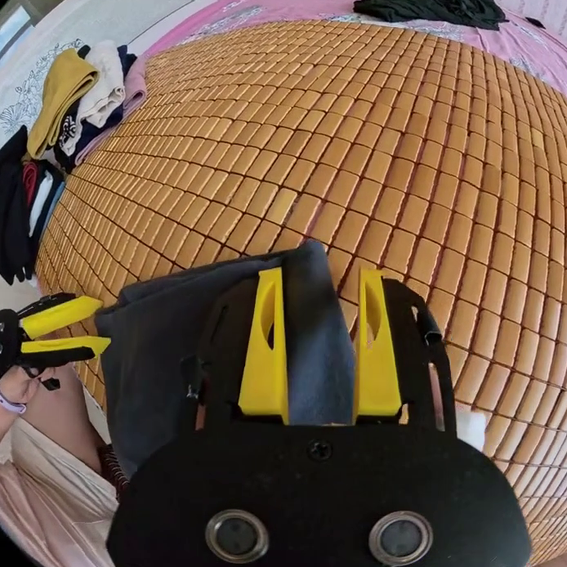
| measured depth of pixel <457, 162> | 148 mm |
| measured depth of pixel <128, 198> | 255 mm |
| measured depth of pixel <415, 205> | 155 mm |
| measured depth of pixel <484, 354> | 117 mm |
